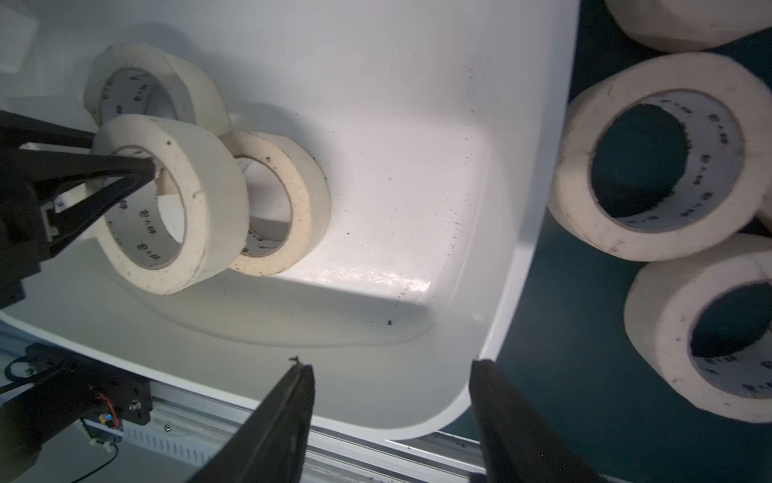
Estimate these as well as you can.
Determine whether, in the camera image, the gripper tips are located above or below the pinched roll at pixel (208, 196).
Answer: The gripper tips appear below the pinched roll at pixel (208, 196) in the camera image.
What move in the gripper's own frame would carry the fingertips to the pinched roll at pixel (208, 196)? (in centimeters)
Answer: It's 11.8 centimeters left, 2.9 centimeters up and 10.7 centimeters forward.
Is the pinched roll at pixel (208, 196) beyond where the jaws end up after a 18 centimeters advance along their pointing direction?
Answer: no
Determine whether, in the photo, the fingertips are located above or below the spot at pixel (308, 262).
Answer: In the photo, the fingertips are below the spot at pixel (308, 262).
